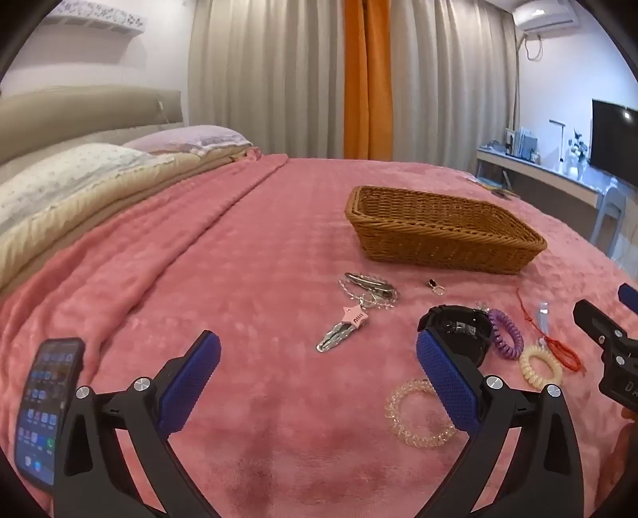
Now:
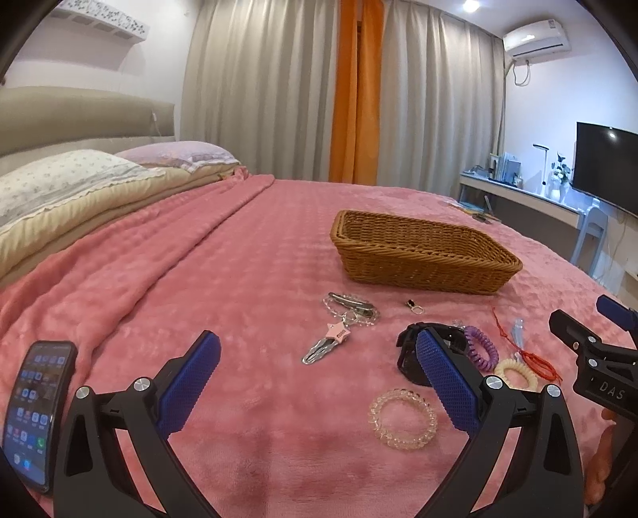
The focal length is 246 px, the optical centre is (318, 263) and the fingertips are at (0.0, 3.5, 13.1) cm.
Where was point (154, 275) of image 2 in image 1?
[163, 262]
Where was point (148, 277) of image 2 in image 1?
[157, 265]
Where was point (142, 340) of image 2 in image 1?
[150, 332]
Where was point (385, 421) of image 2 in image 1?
[404, 416]
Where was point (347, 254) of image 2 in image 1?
[364, 231]
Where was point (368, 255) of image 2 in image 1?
[386, 232]
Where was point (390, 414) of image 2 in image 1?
[409, 408]
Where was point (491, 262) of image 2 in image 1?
[514, 240]
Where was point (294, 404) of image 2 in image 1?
[306, 397]
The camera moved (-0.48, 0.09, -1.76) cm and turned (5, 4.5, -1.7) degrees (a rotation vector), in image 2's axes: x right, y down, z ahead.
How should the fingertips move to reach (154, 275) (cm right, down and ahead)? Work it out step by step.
Same point in image 1: (163, 262)
Lens distortion: too large to triangulate
Depth ≈ 27.7 cm
Right of the camera ≈ -22.1 cm
Down from the camera ≈ 1.5 cm
From the fingertips = (right, down, depth) - fingertips = (-22.1, 1.5, 27.7) - (0.0, 3.5, 13.1) = (-22.1, -2.0, 14.6) cm
Is that point where the fingertips would close? no
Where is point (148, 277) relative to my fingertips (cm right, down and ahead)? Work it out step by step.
Same point in image 1: (157, 265)
Lens distortion: too large to triangulate
Depth ≈ 26.8 cm
Right of the camera ≈ -22.5 cm
Down from the camera ≈ 1.8 cm
From the fingertips = (right, down, depth) - fingertips = (-22.5, 1.8, 26.8) - (0.0, 3.5, 13.1) = (-22.5, -1.7, 13.7) cm
Is that point where the fingertips would close? no
